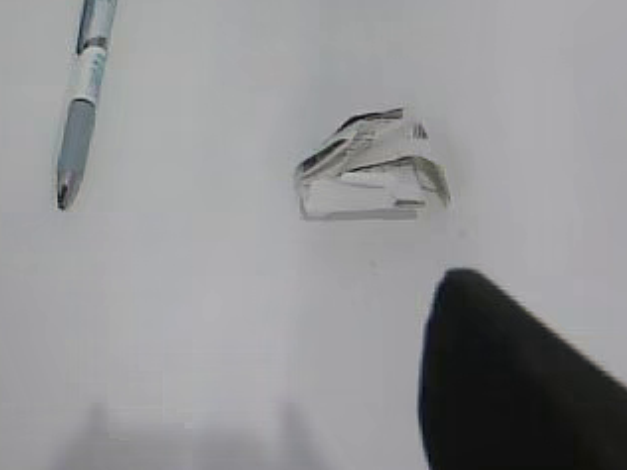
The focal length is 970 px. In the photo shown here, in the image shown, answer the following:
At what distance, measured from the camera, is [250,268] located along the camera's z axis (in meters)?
0.383

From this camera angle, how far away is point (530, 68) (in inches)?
17.74

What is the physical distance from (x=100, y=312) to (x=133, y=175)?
64 mm

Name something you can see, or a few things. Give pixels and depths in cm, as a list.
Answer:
- waste paper (377, 167): 40.9 cm

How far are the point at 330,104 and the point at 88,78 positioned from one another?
0.108 metres

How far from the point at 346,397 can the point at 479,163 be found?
0.122 meters

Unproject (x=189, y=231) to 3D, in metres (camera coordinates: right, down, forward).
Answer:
(-0.050, -0.001, 0.390)

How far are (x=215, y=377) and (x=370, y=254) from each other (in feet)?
0.261

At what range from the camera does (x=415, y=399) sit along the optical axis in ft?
1.182

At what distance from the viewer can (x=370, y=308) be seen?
1.242 feet

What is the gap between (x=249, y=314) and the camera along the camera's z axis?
37.3cm

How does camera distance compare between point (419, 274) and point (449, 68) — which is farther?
point (449, 68)

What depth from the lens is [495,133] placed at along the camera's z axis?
0.429 metres

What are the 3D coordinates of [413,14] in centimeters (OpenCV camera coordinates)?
(4.8, -10.5, 46.4)

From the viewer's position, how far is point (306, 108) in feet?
1.407

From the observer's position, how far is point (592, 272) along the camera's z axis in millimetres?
395

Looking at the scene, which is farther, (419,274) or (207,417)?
(419,274)
